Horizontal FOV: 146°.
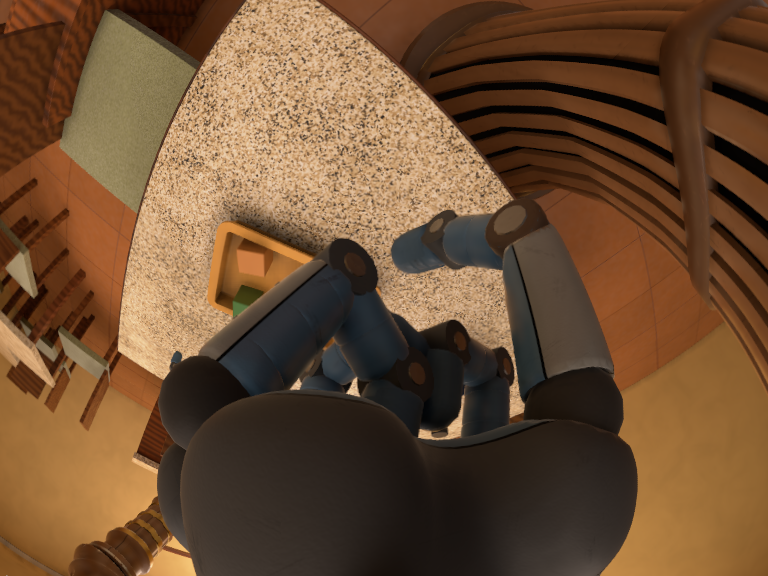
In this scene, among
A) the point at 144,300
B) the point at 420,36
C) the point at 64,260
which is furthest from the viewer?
the point at 64,260

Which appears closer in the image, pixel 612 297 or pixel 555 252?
pixel 555 252

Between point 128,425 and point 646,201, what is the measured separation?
16.412 ft

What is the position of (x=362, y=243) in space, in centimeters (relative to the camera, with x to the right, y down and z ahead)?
(-2.9, -5.9, 39.9)

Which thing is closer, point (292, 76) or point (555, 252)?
point (555, 252)

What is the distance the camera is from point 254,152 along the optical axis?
31.3cm

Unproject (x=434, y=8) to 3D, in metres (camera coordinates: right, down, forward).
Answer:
(0.159, -0.879, 0.651)

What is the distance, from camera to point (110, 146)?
1.712 ft

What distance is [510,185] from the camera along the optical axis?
0.70 m

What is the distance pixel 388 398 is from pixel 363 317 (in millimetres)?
26

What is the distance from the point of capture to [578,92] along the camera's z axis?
282mm

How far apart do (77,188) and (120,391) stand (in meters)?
3.35

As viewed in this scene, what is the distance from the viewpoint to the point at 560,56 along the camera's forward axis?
27.0 cm

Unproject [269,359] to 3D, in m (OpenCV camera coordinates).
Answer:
(-0.025, 0.016, 0.062)

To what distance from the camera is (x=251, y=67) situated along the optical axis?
0.798 feet

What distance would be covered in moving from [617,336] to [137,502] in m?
5.48

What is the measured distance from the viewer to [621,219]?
110.5 cm

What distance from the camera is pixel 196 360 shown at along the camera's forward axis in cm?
5.3

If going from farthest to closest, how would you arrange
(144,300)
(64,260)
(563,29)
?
(64,260) → (144,300) → (563,29)

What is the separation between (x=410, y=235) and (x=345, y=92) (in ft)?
0.75

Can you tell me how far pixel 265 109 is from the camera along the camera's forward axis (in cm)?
27.8

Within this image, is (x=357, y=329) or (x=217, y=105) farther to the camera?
(x=217, y=105)

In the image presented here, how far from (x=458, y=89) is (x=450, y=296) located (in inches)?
17.50
